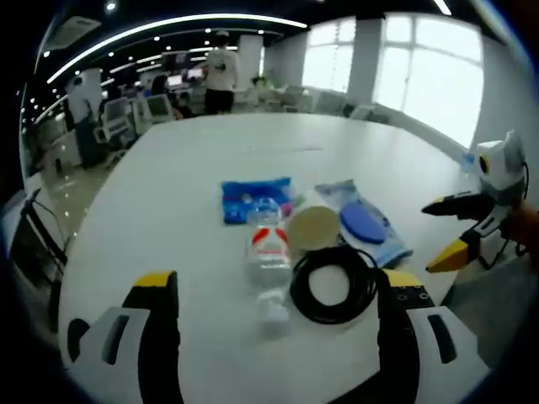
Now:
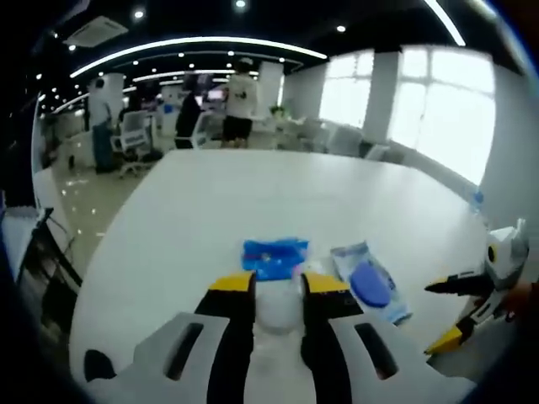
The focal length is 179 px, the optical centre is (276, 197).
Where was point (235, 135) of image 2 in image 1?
[217, 109]
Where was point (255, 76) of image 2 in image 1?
[234, 50]
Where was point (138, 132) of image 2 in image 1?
[120, 119]
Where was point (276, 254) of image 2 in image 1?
[258, 194]
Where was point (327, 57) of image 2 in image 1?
[307, 26]
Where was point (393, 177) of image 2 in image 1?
[380, 134]
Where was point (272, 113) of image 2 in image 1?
[253, 83]
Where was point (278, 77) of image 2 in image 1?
[258, 49]
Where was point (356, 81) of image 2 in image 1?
[338, 47]
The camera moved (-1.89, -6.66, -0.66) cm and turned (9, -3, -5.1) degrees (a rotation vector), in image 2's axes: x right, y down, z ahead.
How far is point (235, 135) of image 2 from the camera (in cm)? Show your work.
In image 1: (217, 109)
Lens distortion: too large to triangulate
Estimated depth ≈ 252.1 cm
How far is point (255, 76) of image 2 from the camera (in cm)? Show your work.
In image 1: (234, 50)
Lens distortion: too large to triangulate
Estimated depth ≈ 494.7 cm
